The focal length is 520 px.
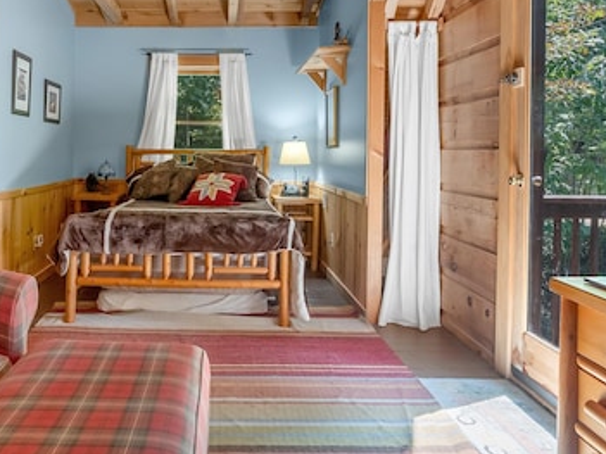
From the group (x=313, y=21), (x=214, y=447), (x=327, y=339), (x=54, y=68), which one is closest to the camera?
(x=214, y=447)

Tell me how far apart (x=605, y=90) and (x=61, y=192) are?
4.59 meters

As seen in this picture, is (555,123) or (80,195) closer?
(555,123)

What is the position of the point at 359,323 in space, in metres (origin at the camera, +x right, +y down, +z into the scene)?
(0.35, 0.63, 3.74)

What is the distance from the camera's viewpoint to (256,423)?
2365mm

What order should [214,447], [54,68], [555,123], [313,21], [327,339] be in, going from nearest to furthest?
[214,447], [555,123], [327,339], [54,68], [313,21]

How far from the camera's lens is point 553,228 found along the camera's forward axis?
3.17m

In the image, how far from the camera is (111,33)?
17.7 ft

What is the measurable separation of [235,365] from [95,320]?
3.88ft

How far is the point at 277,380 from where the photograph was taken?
2.79 metres

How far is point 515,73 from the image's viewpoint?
282cm

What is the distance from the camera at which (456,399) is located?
277cm

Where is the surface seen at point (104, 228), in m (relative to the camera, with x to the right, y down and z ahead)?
(-1.35, 0.02, 3.36)

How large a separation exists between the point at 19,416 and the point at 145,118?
15.3 feet

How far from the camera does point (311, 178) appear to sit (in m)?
5.85

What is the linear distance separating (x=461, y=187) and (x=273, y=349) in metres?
1.57

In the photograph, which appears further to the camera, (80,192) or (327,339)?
(80,192)

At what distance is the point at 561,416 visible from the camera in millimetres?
1826

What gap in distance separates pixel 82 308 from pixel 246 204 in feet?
4.94

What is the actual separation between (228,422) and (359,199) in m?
2.02

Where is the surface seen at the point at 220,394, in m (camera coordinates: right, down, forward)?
(-0.42, 0.79, 2.59)

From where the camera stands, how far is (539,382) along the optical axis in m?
2.80

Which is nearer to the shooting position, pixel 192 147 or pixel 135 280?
pixel 135 280
